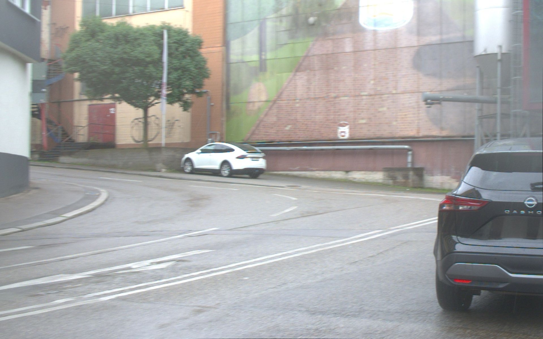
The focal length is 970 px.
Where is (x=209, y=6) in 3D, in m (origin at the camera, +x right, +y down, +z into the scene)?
(-3.52, -9.36, 57.24)

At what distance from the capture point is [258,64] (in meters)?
55.3

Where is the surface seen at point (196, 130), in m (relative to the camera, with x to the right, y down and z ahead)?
(-4.33, -2.13, 57.68)

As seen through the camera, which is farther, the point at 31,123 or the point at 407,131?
the point at 407,131

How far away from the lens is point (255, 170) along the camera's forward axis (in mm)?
46558

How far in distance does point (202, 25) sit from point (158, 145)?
33.1ft

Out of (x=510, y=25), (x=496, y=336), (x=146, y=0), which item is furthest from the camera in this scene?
(x=146, y=0)

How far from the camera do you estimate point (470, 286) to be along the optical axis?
791cm

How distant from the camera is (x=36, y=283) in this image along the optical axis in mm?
10864

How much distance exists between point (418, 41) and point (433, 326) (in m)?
42.0

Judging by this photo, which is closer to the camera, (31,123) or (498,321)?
(498,321)

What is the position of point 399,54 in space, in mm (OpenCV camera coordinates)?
(6634, -5699, 49588)

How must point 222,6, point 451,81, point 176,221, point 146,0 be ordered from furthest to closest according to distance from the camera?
point 146,0, point 222,6, point 451,81, point 176,221

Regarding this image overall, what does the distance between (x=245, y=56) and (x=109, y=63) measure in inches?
356

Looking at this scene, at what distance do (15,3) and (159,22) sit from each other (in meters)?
35.2

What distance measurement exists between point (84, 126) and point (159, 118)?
687 centimetres

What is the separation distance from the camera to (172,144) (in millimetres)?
49771

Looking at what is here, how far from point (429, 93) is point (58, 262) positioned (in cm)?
3716

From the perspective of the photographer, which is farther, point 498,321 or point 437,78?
point 437,78

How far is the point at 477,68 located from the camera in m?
47.1

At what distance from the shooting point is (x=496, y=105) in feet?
152

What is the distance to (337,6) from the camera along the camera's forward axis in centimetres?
5179

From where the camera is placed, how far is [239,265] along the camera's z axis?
12.4 meters
